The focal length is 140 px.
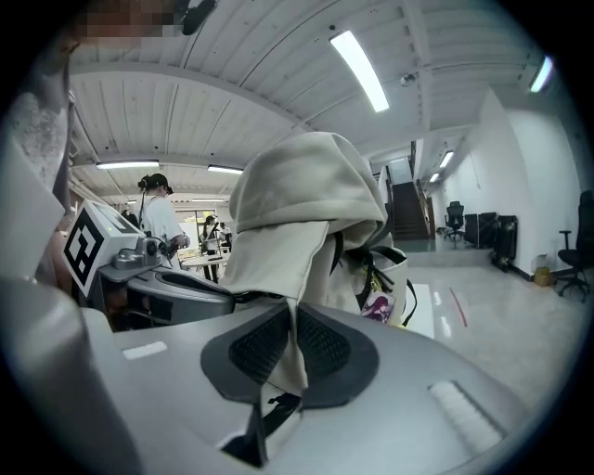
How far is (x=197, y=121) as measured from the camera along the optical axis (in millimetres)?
1509

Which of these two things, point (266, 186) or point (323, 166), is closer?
point (323, 166)

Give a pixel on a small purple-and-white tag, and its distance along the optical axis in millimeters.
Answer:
(378, 306), 179 millimeters

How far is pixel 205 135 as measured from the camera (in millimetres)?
1874

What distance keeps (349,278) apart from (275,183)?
181mm

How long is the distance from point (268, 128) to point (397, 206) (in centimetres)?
455.5

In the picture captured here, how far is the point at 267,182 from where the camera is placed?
18.3 cm

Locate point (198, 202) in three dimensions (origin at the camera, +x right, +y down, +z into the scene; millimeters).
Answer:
(-3554, -1184, 4377)

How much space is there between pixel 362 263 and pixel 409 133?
355.0cm

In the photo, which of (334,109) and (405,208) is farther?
(405,208)

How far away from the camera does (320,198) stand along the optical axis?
0.482ft

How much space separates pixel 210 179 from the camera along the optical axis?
139.33 inches

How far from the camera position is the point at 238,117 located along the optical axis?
166.8cm

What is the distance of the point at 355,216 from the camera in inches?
5.76

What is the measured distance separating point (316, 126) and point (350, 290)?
2.922 meters

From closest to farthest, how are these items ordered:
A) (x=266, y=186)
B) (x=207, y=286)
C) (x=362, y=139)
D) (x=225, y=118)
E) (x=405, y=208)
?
(x=207, y=286) < (x=266, y=186) < (x=225, y=118) < (x=362, y=139) < (x=405, y=208)

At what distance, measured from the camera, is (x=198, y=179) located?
3352 millimetres

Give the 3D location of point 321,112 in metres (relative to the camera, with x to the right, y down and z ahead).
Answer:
(0.398, -1.933, 1.758)
